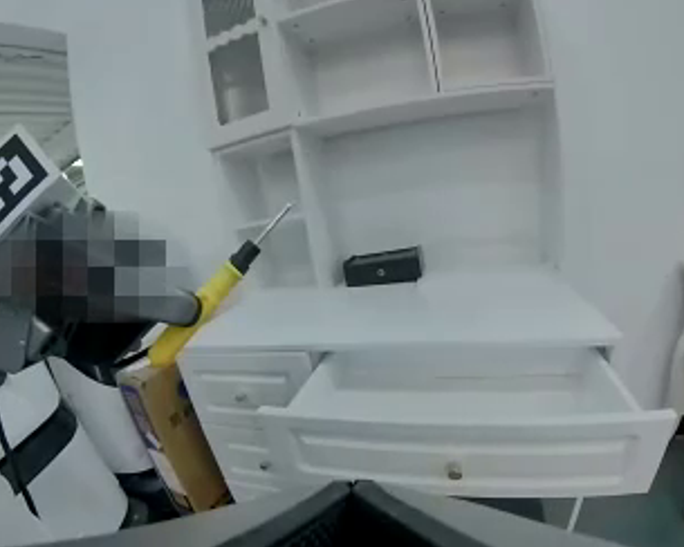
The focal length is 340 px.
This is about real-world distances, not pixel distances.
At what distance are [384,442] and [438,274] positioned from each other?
699 millimetres

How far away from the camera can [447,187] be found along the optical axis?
1067 mm

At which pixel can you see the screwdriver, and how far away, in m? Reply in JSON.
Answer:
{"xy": [225, 274], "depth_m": 0.238}

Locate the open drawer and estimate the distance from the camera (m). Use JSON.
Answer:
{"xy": [469, 422], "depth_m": 0.389}

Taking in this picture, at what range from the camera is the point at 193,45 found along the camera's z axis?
96.1 centimetres

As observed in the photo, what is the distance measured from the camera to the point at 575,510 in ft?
1.89

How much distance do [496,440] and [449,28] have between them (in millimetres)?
1156

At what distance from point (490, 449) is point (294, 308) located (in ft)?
2.19

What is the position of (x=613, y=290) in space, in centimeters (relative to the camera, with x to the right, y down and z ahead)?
(90.5, 3.1, 95.1)

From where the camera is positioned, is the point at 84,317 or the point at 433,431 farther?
the point at 433,431

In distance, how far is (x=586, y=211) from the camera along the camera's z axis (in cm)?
93.5

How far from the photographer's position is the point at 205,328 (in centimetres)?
92.3

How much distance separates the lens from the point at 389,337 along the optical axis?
65.5 cm

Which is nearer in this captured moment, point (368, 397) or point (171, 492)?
point (368, 397)

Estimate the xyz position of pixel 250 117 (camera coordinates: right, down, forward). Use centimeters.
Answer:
(-26.8, -45.9, 95.9)

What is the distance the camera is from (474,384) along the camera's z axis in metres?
0.65

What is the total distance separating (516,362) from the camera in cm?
63.9

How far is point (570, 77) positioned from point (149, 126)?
1.66 m

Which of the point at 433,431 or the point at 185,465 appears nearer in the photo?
the point at 433,431
